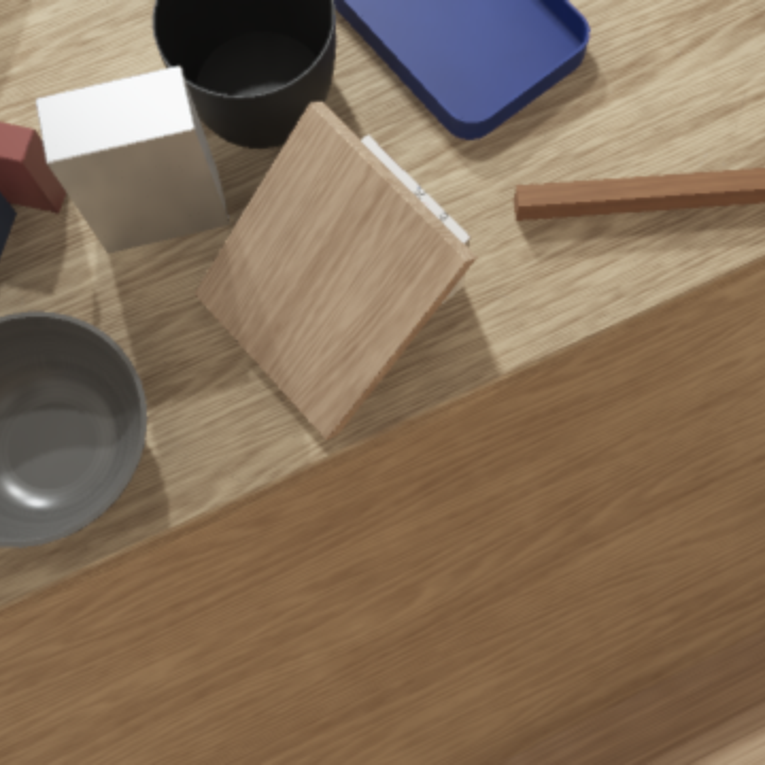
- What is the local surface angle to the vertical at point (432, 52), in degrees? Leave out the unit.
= 90
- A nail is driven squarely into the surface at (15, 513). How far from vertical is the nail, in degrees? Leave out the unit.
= 45
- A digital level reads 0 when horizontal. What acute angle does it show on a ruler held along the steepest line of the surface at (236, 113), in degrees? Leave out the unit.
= 87
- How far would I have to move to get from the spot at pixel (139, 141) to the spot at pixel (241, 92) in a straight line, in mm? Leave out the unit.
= 156
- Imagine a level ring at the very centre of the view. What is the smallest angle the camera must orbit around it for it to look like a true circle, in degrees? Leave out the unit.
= 17
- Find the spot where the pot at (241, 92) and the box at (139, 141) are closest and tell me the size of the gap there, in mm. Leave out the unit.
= 10
